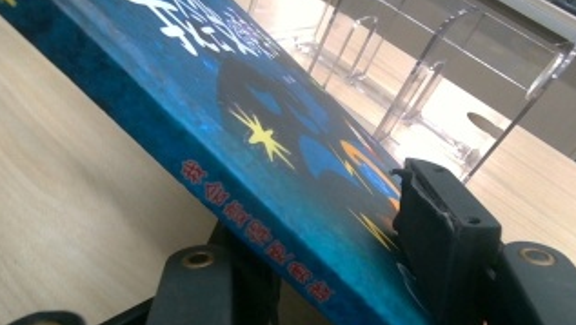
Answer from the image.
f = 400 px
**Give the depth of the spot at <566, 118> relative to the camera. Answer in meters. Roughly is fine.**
1.43 m from the camera.

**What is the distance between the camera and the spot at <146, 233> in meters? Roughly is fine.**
It's roughly 0.21 m from the lens.

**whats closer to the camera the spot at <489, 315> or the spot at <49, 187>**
The spot at <489, 315> is nearer.

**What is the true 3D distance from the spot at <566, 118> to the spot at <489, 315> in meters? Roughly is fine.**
Around 1.71 m, point to point.

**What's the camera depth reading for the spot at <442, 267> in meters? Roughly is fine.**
It's 0.08 m away.

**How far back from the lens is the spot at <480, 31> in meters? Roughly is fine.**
Roughly 0.30 m.

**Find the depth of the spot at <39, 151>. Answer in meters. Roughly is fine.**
It's roughly 0.22 m from the lens.

